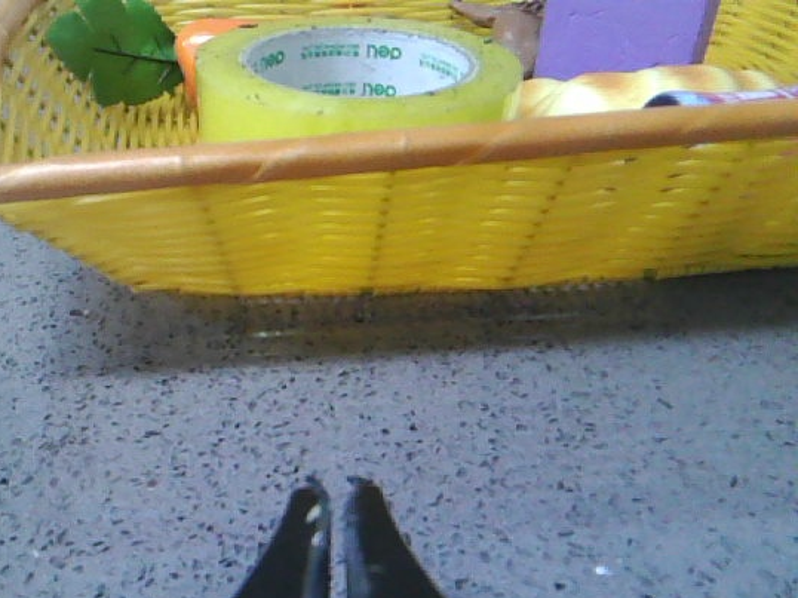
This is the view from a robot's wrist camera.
need to line the fingers up with the purple box at pixel (628, 34), which way, left or right? Format: JSON
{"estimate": "right"}
How far forward until the jaws are level with the yellow basket at pixel (338, 201)? [centimeters] Format: JSON
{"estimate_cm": 8.0}
Compared with the jaws, is the green leaf at pixel (114, 43) on the left or the right? Format: JSON
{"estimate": "left"}
Sideways and up-down adjustment to point the claw at the yellow basket at pixel (338, 201)? [centimeters] Format: JSON Positive means right and up.
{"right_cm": 0.3, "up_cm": 4.0}
What planar nudge makes the fingers point straight at the tape at pixel (347, 73)? [centimeters] Format: JSON Positive means right and up.
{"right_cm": 1.0, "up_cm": 6.9}
if the hand moves 40 centimetres straight ahead, does it still fall short of the purple box at pixel (628, 34)
Format: JSON
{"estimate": false}
From this vantage point, how far off is the tape at pixel (347, 73)? [centimeters] Format: JSON
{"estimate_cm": 29.2}
